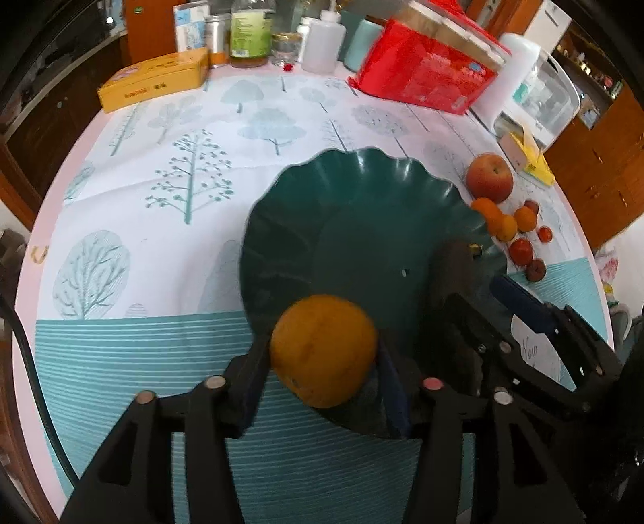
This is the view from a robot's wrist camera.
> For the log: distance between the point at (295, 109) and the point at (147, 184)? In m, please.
0.201
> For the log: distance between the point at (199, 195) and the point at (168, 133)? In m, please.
0.124
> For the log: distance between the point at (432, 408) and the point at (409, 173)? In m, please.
0.219
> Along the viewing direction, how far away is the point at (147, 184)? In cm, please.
18.3
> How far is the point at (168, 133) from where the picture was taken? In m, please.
0.214
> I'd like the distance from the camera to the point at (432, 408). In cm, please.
6.5
